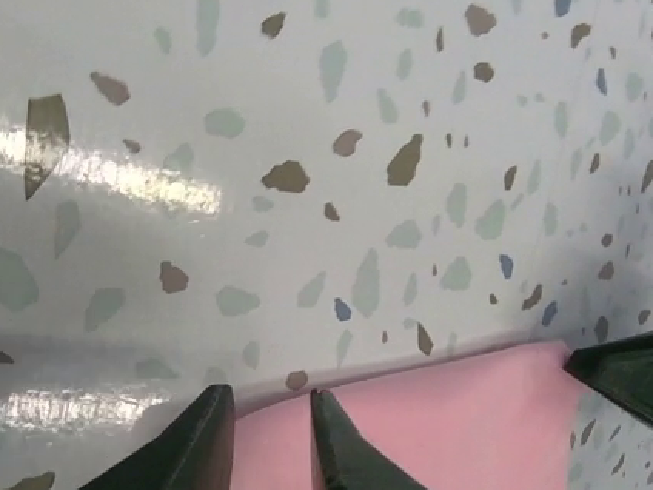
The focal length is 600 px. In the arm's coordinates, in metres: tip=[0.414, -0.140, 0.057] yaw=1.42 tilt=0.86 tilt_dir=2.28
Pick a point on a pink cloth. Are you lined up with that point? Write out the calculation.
Pink cloth: pixel (475, 426)
Spot straight below the gripper: (175, 347)
Error right in the picture ~ 0.150 m
Error up in the picture ~ -0.065 m
Picture right, in the arm's axes = (cos(yaw), sin(yaw)) = (cos(1.42), sin(1.42)) = (0.150, 0.989)
Picture up, in the arm's axes = (-sin(yaw), cos(yaw)) = (-0.989, 0.150)
Move = error right * picture right + error up * picture up = 0.150 * (0.150, 0.989) + (-0.065) * (-0.989, 0.150) = (0.087, 0.139) m
Target = tip + move = (0.414, -0.140) + (0.087, 0.139) = (0.501, -0.001) m
Length of the move = sqrt(0.087**2 + 0.139**2) = 0.164 m
Lined up (within 0.02 m)? 0.164 >= 0.02, so no
